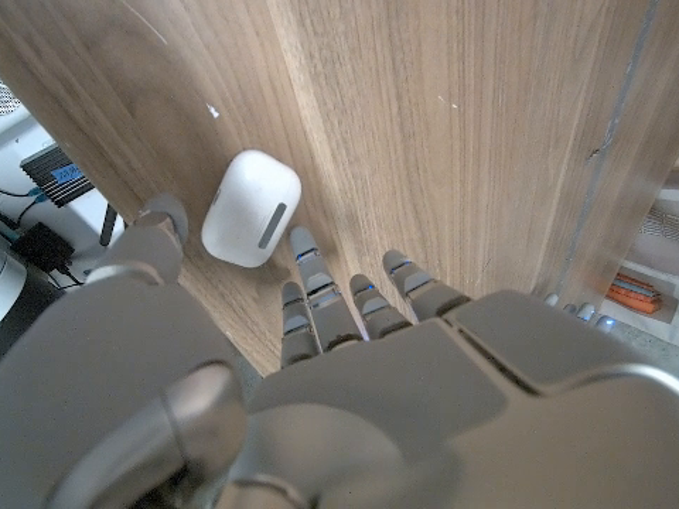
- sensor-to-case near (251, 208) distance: 0.162 m
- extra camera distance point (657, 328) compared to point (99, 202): 0.250 m
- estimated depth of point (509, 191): 0.353 m
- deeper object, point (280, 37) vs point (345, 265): Point (345, 265)
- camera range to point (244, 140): 0.163 m
